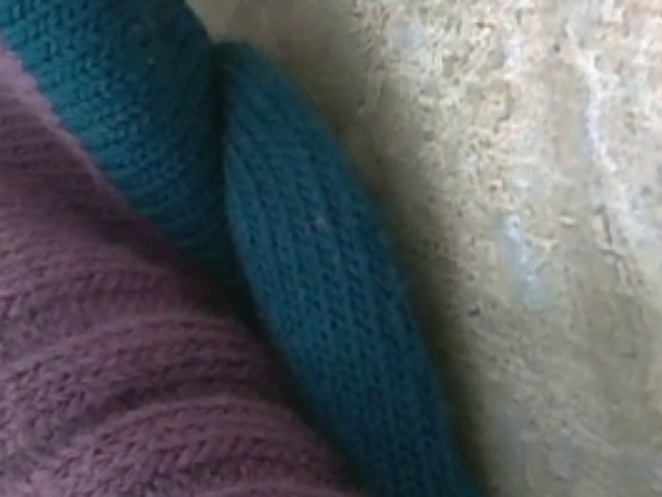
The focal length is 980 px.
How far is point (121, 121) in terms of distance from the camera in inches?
3.54

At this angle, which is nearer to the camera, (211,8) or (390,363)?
(390,363)

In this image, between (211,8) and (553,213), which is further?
(211,8)

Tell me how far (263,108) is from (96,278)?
0.077ft

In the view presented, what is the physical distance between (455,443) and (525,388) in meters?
0.012

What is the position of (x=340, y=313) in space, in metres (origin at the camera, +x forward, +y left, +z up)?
(0.089, -0.001, -0.006)

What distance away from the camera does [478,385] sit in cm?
8.7

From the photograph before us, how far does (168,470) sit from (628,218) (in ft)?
0.132

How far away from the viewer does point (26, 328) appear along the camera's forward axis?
0.271 ft

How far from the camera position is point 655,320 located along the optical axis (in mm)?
69

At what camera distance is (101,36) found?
9.0 cm

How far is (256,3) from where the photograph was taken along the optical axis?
0.369 feet

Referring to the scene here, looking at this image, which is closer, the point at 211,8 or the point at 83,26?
the point at 83,26

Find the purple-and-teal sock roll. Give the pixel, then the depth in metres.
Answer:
(111, 415), 0.081 metres

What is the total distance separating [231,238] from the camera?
0.308ft

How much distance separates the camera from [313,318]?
0.292ft

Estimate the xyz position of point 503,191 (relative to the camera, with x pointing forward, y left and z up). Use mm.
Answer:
(81, -14, 4)

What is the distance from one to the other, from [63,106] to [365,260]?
0.031 meters
